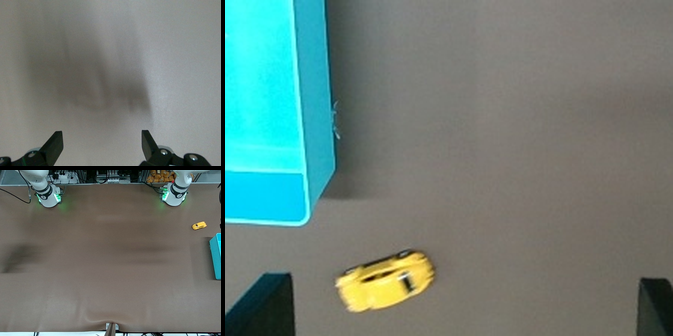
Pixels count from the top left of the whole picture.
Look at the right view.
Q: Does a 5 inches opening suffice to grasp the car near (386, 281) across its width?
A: yes
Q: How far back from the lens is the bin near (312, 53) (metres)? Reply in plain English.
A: From the lens, the bin near (312, 53) is about 0.556 metres away.
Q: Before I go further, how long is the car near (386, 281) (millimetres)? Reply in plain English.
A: Measured along its longest side, the car near (386, 281) is about 111 millimetres.
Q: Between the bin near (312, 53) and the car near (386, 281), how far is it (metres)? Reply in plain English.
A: A straight line from the car near (386, 281) to the bin near (312, 53) would be 0.272 metres long.
